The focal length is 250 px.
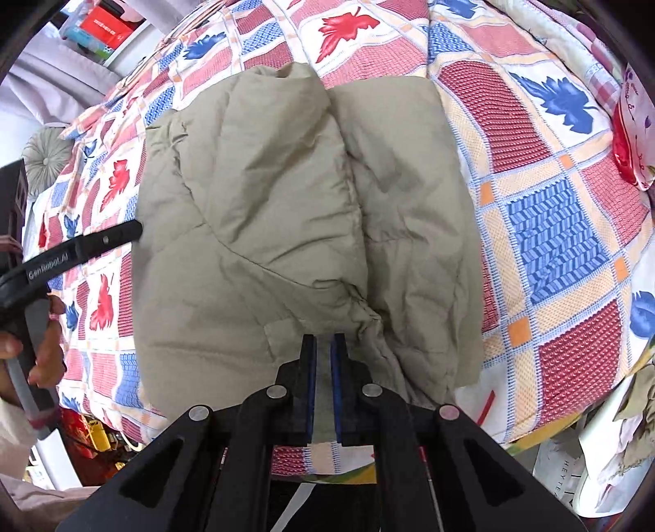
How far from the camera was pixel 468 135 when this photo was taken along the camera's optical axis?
0.544 feet

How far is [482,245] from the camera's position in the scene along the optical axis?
0.551 ft

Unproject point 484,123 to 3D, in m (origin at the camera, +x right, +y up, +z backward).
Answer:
(0.147, 0.141, -0.158)

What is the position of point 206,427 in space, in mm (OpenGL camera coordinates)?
(-34, -44, -61)

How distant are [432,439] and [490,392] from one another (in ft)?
0.378

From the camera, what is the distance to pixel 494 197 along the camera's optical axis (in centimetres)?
16.8

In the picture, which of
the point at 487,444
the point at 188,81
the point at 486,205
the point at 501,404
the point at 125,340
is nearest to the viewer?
the point at 487,444

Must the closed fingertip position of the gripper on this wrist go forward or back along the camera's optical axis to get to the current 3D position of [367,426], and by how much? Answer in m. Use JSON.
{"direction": "back", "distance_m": 0.063}

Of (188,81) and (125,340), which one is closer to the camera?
(125,340)

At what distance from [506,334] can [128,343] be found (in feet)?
1.604

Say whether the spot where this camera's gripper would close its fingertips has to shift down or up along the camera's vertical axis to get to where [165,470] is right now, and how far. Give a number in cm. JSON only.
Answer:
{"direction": "down", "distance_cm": 1.9}

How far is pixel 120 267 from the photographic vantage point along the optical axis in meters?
0.354

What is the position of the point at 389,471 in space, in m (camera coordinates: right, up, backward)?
(0.016, -0.045, -0.045)

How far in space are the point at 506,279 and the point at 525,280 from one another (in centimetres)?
1.7

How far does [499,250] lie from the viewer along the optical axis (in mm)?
161

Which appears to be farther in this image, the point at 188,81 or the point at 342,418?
the point at 188,81

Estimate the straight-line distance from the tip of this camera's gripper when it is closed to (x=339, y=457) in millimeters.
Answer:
103

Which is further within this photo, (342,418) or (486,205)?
(486,205)

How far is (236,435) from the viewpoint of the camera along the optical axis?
0.056 m

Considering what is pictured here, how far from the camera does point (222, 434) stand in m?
0.063

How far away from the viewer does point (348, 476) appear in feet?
0.624

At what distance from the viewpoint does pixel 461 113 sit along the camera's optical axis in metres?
0.167

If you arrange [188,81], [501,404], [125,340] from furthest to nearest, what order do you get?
[188,81] > [125,340] > [501,404]

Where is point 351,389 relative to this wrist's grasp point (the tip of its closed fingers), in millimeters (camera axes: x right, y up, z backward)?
(9, -2, 48)

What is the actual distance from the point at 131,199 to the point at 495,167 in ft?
1.889

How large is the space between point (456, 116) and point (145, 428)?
538mm

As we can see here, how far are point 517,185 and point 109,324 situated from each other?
633 millimetres
